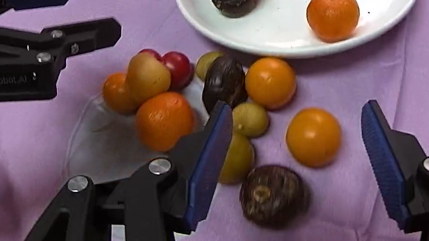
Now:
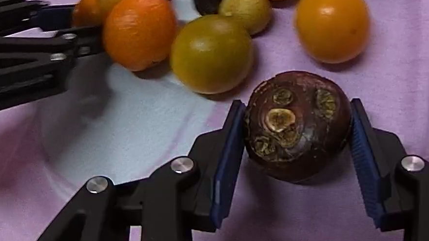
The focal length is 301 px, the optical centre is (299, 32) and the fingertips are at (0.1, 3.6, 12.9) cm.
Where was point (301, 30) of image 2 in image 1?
[289, 144]
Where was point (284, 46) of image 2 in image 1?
[275, 148]
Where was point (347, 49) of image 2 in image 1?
[321, 160]
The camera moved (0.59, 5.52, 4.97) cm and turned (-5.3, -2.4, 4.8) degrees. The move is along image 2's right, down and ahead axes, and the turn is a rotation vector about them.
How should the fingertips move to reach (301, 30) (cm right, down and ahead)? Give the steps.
In image 1: (289, 144)
Lens distortion: too large to triangulate
Estimated depth ≈ 13.7 cm
Right of the camera = (x - centre x) * depth / focal length = (301 - 299) * 13.7 / 301 = 0.1 cm
Down from the camera = (y - centre y) * depth / focal length = (30 - 32) * 13.7 / 301 = -0.1 cm
From the fingertips = (right, down, depth) - fingertips = (0.1, -0.1, 13.7) - (0.1, 3.6, 12.9) = (0.0, -3.7, 0.8) cm
Would closing now pinch that exact spot? no
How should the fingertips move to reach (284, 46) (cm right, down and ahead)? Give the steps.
In image 1: (275, 148)
Lens distortion: too large to triangulate
Estimated depth ≈ 15.6 cm
Right of the camera = (x - centre x) * depth / focal length = (284 - 299) * 15.6 / 301 = -0.8 cm
Down from the camera = (y - centre y) * depth / focal length = (46 - 32) * 15.6 / 301 = 0.7 cm
From the fingertips = (right, down, depth) - fingertips = (-0.8, 0.7, 15.6) - (0.1, 3.6, 12.9) = (-0.9, -2.9, 2.7) cm
Would closing now pinch that exact spot? no
